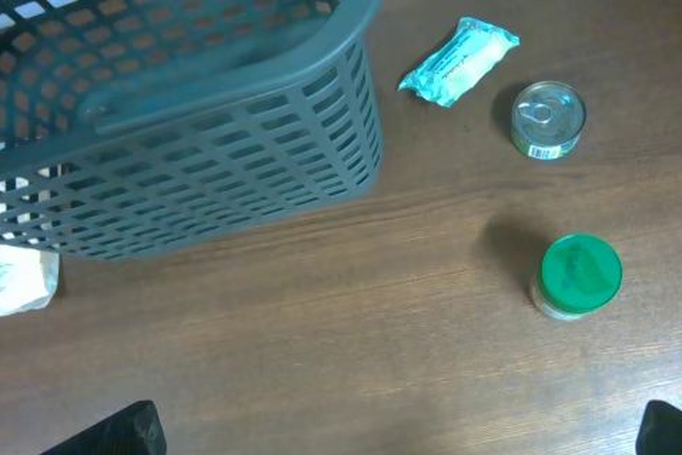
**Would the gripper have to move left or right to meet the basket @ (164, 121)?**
Left

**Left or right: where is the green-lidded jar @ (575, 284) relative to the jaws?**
Right

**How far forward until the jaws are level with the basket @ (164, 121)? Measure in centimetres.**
18.1 cm

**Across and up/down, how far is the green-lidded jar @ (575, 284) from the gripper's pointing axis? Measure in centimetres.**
Right by 14.2 cm and down by 11.0 cm

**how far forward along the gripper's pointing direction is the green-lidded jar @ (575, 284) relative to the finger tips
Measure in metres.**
0.268 m

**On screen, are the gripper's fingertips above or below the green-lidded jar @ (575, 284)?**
Below

